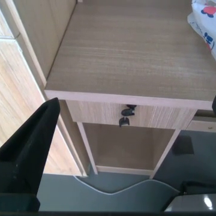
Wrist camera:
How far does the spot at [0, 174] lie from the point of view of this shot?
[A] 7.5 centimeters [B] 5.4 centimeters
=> A
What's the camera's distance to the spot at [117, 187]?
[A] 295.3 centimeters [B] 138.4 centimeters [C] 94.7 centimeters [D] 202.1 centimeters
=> C
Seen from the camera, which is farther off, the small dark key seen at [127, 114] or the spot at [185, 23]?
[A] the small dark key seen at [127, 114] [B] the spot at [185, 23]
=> B
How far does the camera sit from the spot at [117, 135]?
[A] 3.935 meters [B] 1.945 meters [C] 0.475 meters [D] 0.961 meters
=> D
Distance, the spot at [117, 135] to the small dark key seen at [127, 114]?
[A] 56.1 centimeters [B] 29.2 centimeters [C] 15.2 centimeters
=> A
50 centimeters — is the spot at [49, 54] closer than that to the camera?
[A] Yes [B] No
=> A
